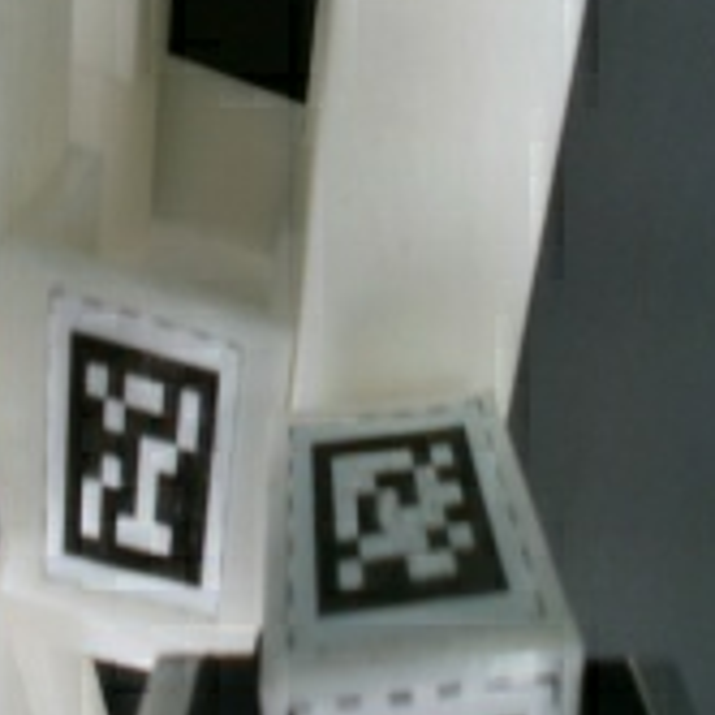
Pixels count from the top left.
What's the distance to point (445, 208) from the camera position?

0.107 m

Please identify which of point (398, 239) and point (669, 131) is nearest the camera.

Point (398, 239)

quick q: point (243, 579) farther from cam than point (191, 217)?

No

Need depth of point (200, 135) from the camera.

0.179 m

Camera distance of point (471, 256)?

0.108 m

